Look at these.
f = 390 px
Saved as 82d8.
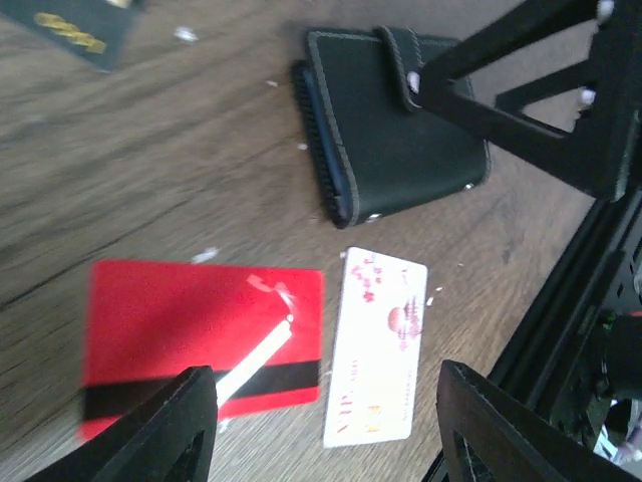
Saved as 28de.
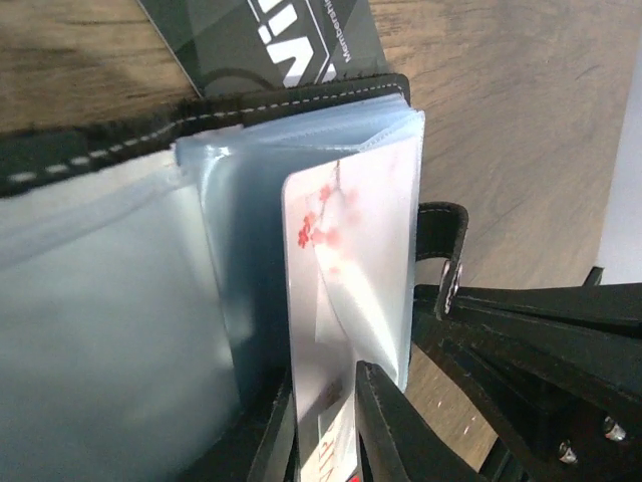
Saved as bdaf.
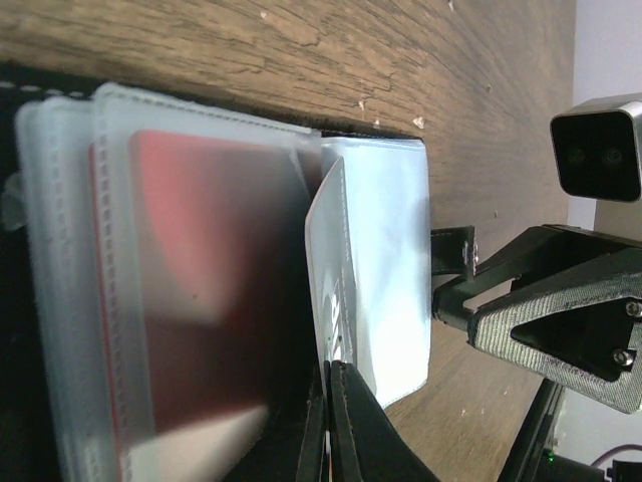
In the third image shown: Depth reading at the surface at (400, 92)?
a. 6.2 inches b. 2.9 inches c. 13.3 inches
a.

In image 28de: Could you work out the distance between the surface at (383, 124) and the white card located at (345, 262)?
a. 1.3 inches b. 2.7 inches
a.

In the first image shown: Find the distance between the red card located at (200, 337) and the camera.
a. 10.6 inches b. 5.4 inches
b.

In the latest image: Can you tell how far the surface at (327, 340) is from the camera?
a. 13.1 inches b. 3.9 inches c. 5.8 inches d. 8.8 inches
b.

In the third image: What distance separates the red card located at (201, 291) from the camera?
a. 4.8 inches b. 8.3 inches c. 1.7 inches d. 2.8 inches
d.

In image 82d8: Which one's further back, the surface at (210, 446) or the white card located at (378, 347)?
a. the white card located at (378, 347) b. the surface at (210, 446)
a.

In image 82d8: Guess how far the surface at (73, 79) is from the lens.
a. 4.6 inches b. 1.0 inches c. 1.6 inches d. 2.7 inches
a.

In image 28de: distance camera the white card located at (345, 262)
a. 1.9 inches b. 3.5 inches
b.

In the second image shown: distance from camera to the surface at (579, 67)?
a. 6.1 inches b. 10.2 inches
b.

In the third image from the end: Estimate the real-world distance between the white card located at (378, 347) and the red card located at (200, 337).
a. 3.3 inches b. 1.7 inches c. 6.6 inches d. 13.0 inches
a.

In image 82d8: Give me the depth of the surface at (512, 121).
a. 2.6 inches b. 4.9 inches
b.

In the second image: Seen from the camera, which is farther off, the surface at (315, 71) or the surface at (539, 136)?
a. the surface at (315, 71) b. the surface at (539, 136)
b.

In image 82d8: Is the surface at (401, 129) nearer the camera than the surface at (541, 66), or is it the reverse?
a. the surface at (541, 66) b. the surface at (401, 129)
b.

